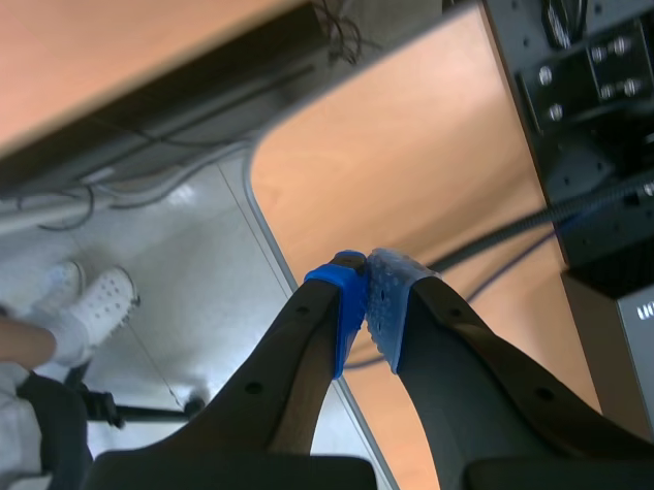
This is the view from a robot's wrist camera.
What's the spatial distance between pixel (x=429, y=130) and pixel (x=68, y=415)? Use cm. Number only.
76
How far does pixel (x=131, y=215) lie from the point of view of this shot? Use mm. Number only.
1043
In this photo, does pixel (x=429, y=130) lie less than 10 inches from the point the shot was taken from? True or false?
false
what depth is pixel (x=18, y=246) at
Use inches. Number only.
42
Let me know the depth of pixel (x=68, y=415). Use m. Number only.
0.70
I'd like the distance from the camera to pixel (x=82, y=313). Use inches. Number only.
37
